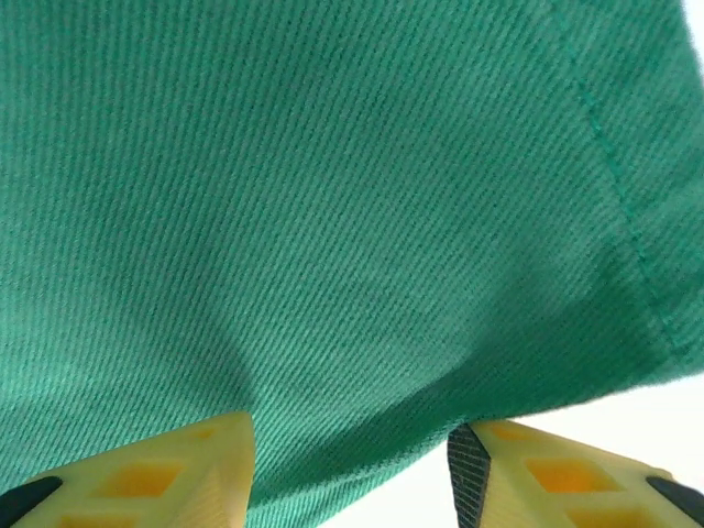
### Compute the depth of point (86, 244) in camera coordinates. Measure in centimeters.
Around 7.4 cm.

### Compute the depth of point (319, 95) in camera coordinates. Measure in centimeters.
Around 6.4 cm.

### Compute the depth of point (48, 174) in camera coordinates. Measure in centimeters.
Around 6.8 cm.

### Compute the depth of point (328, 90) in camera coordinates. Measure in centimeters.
Around 6.4 cm.

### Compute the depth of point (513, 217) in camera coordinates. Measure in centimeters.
Around 7.5 cm.

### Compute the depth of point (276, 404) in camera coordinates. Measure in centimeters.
Around 9.0 cm.

